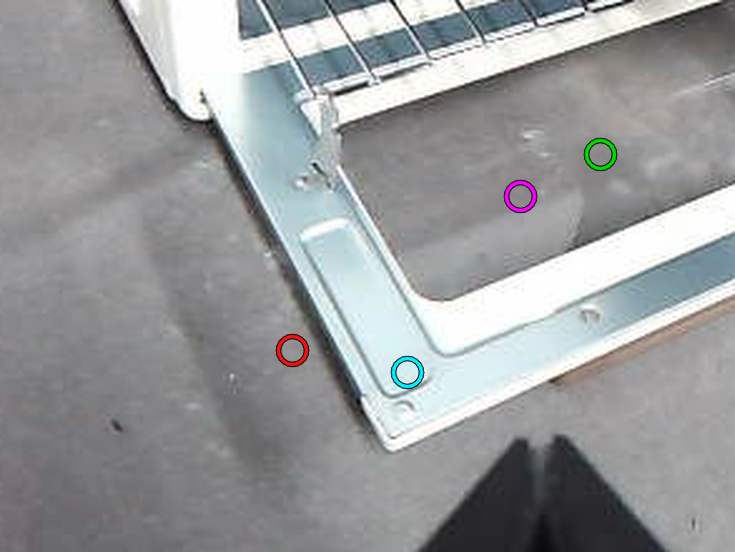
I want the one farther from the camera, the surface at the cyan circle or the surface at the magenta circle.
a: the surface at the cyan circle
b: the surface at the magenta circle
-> b
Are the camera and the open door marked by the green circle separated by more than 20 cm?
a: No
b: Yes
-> b
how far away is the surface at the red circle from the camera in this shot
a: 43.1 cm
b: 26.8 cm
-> a
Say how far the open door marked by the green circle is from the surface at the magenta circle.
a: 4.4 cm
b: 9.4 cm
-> a
